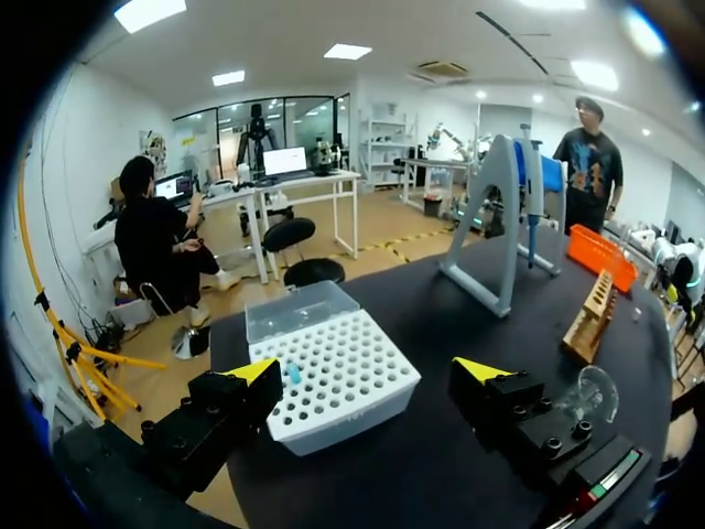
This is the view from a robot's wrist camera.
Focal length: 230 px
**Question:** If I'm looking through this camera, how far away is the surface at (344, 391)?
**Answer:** 16.8 centimeters

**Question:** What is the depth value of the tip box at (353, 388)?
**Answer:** 17.1 centimeters

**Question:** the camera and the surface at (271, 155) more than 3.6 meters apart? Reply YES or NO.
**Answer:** NO

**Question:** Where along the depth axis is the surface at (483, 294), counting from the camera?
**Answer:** 36.3 centimeters

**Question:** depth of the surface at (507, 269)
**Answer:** 30.5 centimeters

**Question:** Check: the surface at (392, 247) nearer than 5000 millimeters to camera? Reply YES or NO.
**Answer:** YES

